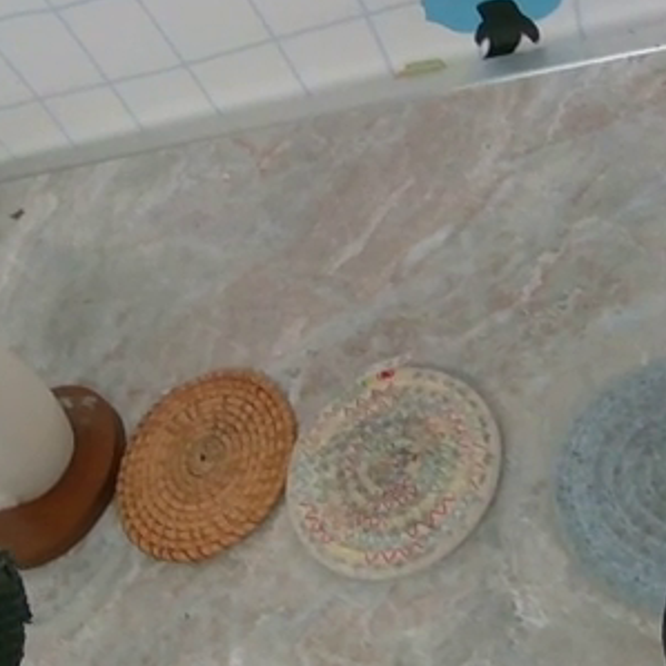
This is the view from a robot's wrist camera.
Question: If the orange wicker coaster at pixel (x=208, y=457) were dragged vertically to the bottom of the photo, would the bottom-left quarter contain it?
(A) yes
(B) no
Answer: A

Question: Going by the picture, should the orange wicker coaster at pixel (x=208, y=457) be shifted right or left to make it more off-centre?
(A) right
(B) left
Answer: B

